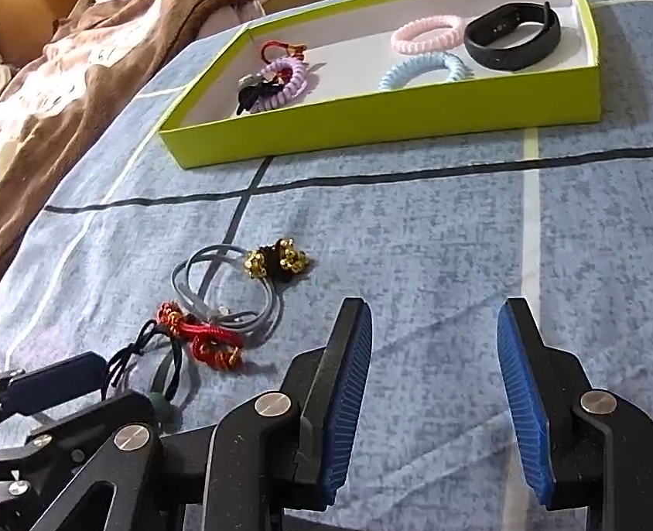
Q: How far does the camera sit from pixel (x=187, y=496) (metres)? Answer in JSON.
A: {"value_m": 0.077}
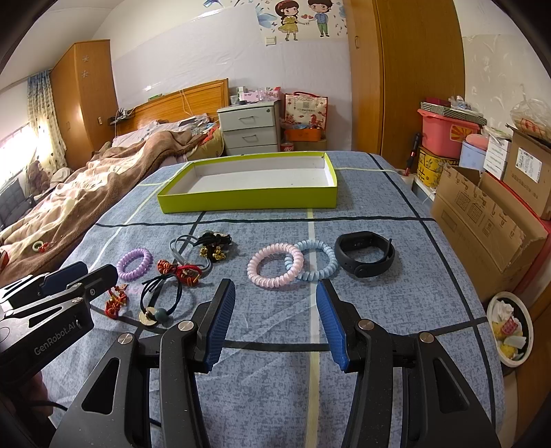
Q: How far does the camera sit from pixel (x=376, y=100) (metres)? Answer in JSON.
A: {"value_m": 0.863}
